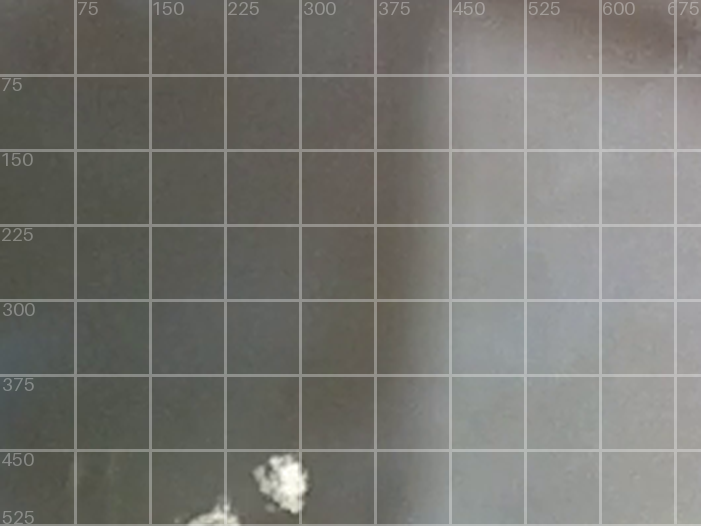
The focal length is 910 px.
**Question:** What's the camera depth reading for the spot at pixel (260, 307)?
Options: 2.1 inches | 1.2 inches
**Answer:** 2.1 inches

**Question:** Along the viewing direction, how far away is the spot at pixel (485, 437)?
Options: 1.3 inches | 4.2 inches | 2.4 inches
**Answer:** 2.4 inches

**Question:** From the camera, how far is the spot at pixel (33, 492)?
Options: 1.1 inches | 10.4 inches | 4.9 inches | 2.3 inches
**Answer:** 2.3 inches

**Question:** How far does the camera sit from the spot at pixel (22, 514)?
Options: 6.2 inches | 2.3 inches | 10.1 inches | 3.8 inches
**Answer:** 2.3 inches

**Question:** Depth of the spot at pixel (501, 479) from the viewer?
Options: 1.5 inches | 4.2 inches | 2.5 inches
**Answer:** 2.5 inches

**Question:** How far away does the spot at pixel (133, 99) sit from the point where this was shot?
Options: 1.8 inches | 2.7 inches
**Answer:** 1.8 inches

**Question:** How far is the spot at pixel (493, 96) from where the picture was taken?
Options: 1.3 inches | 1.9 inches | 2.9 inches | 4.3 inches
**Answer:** 1.9 inches

